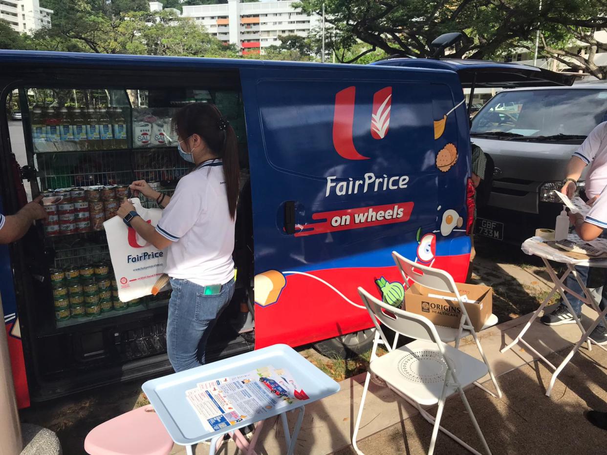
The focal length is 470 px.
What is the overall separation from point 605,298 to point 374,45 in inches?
753

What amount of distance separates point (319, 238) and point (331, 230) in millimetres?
93

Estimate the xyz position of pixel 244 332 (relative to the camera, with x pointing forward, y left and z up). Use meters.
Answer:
(3.26, 0.41, -0.72)

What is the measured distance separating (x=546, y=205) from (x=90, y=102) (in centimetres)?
467

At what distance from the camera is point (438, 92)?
3.29 metres

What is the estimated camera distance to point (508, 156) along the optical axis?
5.63 metres

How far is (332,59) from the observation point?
3853 cm

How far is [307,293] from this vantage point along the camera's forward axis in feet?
9.80

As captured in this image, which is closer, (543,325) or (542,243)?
(542,243)

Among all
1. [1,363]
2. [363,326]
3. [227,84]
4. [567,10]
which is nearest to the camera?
[1,363]

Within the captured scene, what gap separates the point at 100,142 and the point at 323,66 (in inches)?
64.9

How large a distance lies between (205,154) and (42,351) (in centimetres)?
176

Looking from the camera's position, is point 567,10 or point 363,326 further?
point 567,10

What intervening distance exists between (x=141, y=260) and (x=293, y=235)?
916 mm

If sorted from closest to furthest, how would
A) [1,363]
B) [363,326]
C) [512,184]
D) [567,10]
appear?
[1,363], [363,326], [512,184], [567,10]

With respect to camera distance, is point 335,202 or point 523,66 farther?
point 523,66

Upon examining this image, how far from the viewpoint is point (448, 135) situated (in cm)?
336

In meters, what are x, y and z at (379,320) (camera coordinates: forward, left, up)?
(2.49, -0.40, -0.49)

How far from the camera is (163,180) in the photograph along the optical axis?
352cm

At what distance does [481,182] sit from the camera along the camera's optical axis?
516 cm

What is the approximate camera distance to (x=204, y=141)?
225 centimetres

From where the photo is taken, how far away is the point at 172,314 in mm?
2336

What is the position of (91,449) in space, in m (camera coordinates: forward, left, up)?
(1.75, 0.79, -0.82)
